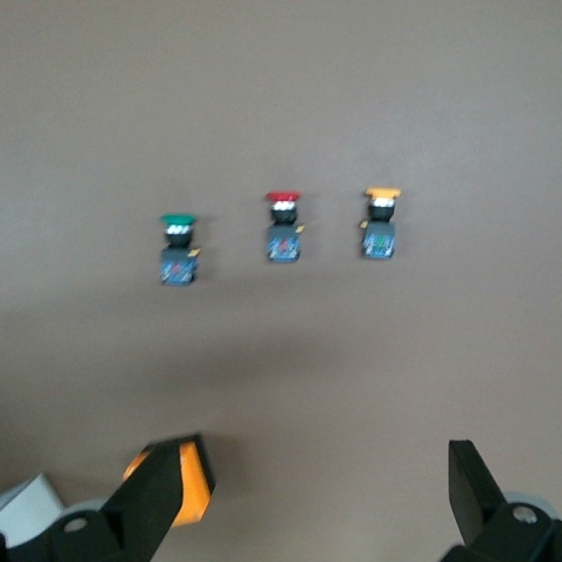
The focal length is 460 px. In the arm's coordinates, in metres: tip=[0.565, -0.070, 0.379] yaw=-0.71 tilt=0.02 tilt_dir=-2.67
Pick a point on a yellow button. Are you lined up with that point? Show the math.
Yellow button: pixel (377, 225)
Spot straight below the gripper: (335, 290)
Offset right in the image ≈ 0.051 m
Offset up in the image ≈ 0.078 m
Image right, in the arm's axes = (cos(yaw), sin(yaw)) = (cos(-0.71), sin(-0.71)) = (0.758, -0.652)
Image up, in the arm's axes = (-sin(yaw), cos(yaw)) = (0.652, 0.758)
Move = offset right × image right + offset up × image up = 0.051 × (0.758, -0.652) + 0.078 × (0.652, 0.758) = (0.090, 0.026) m
Target = tip + move = (0.565, -0.070) + (0.090, 0.026) = (0.655, -0.044) m
Length of the move = √(0.090² + 0.026²) = 0.094 m
Lined up (within 0.02 m)? 0.094 ≥ 0.02, so no
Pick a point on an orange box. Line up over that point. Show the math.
Orange box: pixel (194, 490)
Spot straight below the gripper: (335, 290)
Offset right in the image ≈ -0.165 m
Offset up in the image ≈ -0.224 m
Image right, in the arm's axes = (cos(yaw), sin(yaw)) = (cos(-0.71), sin(-0.71)) = (0.758, -0.652)
Image up, in the arm's axes = (-sin(yaw), cos(yaw)) = (0.652, 0.758)
Move = offset right × image right + offset up × image up = -0.165 × (0.758, -0.652) + (-0.224) × (0.652, 0.758) = (-0.271, -0.062) m
Target = tip + move = (0.565, -0.070) + (-0.271, -0.062) = (0.294, -0.132) m
Length of the move = √((-0.271)² + (-0.062)²) = 0.278 m
Lined up before the move (within 0.02 m)? 0.278 ≥ 0.02, so no
